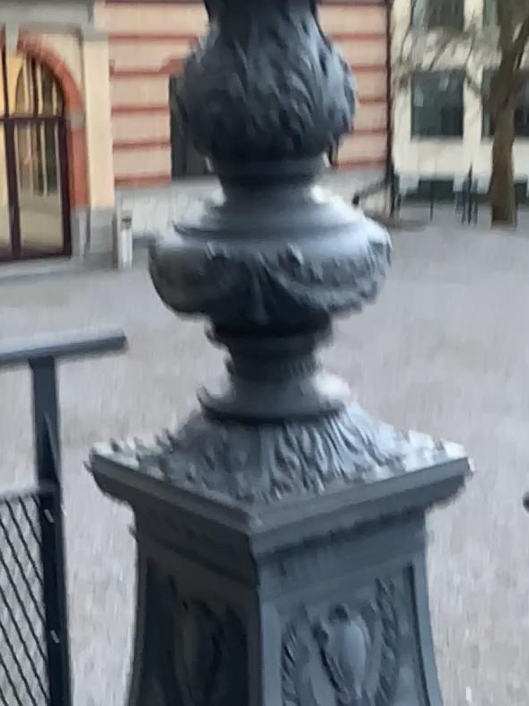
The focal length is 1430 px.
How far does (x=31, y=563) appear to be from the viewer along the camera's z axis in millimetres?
2154

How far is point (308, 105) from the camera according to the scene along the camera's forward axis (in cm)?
213

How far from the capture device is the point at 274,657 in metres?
2.24

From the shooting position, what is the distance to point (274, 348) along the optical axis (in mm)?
2207

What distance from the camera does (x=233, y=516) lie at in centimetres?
213

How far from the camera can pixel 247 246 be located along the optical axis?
84.7 inches

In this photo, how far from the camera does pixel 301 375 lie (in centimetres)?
226

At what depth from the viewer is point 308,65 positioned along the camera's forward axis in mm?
2142

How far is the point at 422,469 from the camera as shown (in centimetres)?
228
